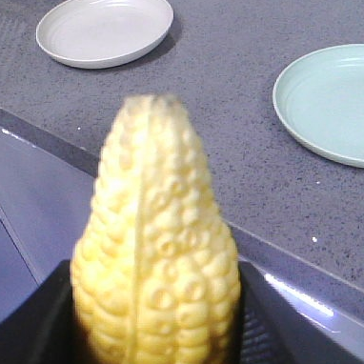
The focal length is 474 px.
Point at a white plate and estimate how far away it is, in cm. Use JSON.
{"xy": [106, 26], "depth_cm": 73.7}
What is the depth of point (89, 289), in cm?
9.2
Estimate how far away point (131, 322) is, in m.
0.088
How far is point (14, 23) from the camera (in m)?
0.793
